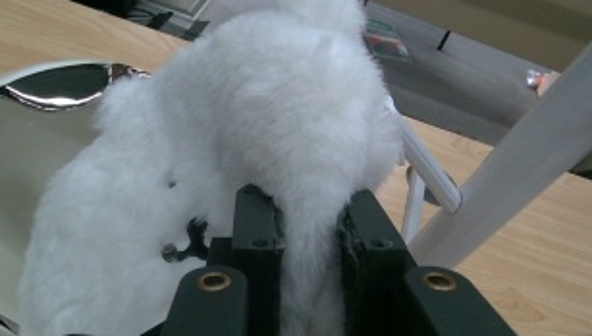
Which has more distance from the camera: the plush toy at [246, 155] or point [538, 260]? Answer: Point [538, 260]
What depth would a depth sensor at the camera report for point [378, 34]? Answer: Around 2026 mm
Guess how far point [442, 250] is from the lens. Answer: Around 163 mm
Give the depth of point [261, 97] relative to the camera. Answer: Around 101 mm
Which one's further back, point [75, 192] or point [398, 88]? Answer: Point [398, 88]
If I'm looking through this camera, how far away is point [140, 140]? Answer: Around 135 mm
